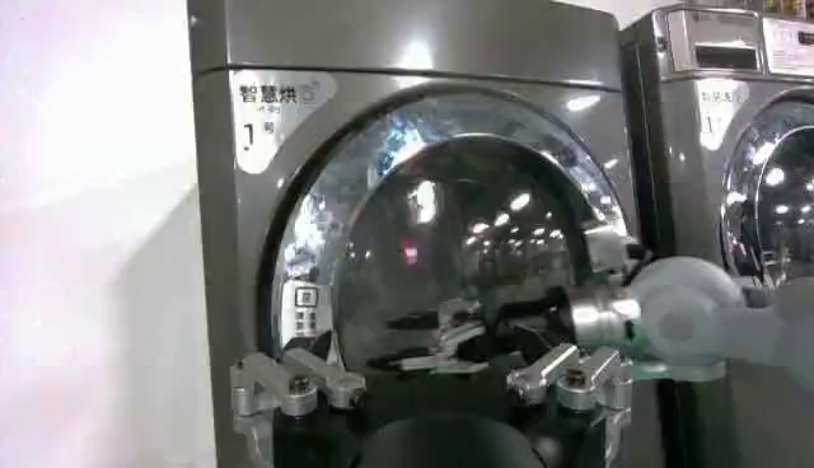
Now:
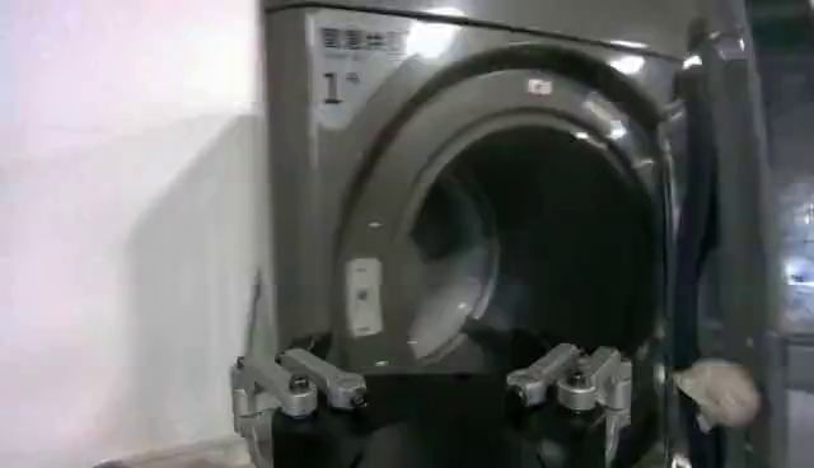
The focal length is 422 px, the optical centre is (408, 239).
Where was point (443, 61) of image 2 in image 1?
[353, 106]
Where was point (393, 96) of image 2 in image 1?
[308, 139]
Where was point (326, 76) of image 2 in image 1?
[246, 127]
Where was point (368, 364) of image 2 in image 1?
hidden
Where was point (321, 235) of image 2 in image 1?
[245, 266]
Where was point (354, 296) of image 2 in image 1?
[281, 320]
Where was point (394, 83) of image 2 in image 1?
[308, 128]
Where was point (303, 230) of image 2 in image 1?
[230, 262]
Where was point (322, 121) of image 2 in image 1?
[243, 166]
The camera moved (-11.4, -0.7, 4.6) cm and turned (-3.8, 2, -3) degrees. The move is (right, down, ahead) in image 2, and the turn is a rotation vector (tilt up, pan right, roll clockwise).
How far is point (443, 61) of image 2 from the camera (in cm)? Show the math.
In image 1: (353, 106)
Lens distortion: small
Corrected for the turn = (353, 106) rotated by (3.8, -2, 3) degrees = (344, 71)
Disparity in x = 344 - 443 = -99 px
Pixels from centre = 344 - 408 = -64 px
Depth = (focal length * move right - pixels from centre * move ahead) / disparity = (422 * (-11.4) - (-64) * 4.6) / (-99) = (-4810.8 - (-294.4)) / (-99) = -4516.4 / (-99) = 45.6 cm
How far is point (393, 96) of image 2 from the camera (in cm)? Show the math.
In image 1: (308, 139)
Lens distortion: small
Corrected for the turn = (308, 139) rotated by (3.8, -2, 3) degrees = (297, 102)
Disparity in x = 297 - 393 = -96 px
Pixels from centre = 297 - 408 = -111 px
Depth = (focal length * move right - pixels from centre * move ahead) / disparity = (422 * (-11.4) - (-111) * 4.6) / (-96) = (-4810.8 - (-510.6)) / (-96) = -4300.2 / (-96) = 44.8 cm
